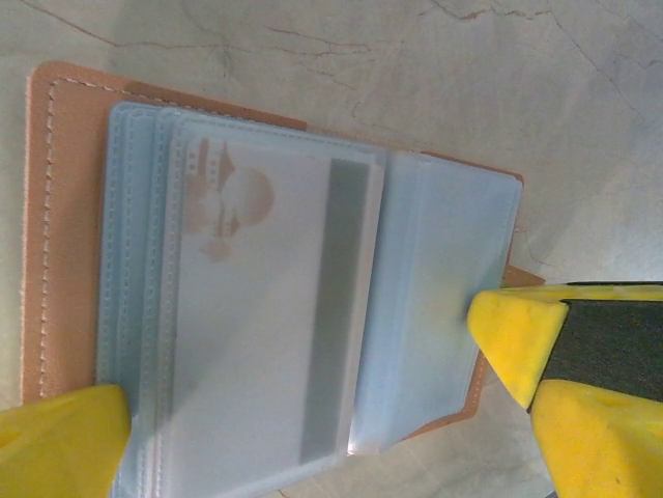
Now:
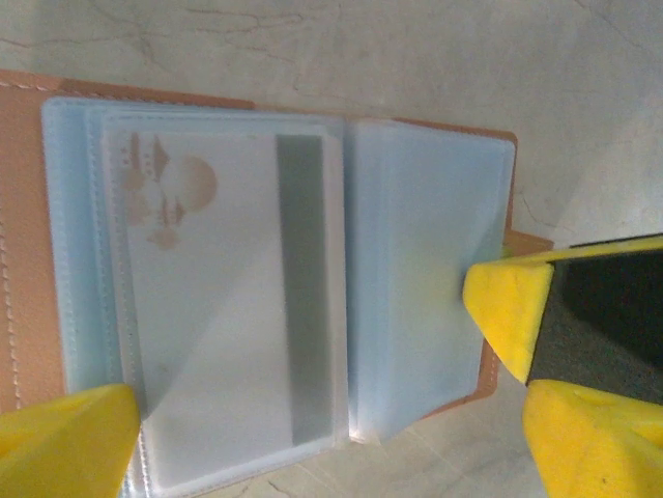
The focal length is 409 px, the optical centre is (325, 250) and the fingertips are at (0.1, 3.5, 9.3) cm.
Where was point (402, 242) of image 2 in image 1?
[421, 267]
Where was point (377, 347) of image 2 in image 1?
[386, 364]
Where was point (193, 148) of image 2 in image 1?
[257, 161]
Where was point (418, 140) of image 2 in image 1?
[446, 175]
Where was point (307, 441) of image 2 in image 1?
[312, 460]
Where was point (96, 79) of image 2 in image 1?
[175, 85]
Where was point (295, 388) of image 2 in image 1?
[310, 404]
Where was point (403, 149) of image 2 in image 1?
[433, 182]
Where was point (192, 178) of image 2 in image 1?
[251, 192]
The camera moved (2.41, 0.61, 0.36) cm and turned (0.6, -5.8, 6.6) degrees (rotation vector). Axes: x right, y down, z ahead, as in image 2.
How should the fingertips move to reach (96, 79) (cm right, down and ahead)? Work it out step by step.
Same point in image 1: (175, 85)
Lens distortion: small
Corrected for the turn = (175, 85) rotated by (-0.6, 5.8, -6.6) degrees = (204, 111)
Parallax in x = 204 - 96 = 108 px
Pixels from centre = 204 - 325 = -121 px
Depth = (focal length * move right - pixels from centre * move ahead) / parallax = (409 * 2.41 - (-121) * 0.36) / 108 = (985.69 - (-43.56)) / 108 = 1029.25 / 108 = 9.5 cm
Right of the camera = (x - centre x) * depth / focal length = (96 - 325) * 9.5 / 409 = -5.3 cm
Down from the camera = (y - centre y) * depth / focal length = (79 - 250) * 9.5 / 409 = -4.0 cm
Offset = (right, down, depth) - fingertips = (-5.3, -4.0, 9.5) - (0.1, 3.5, 9.3) = (-5.4, -7.5, 0.2) cm
Between the fingers? no
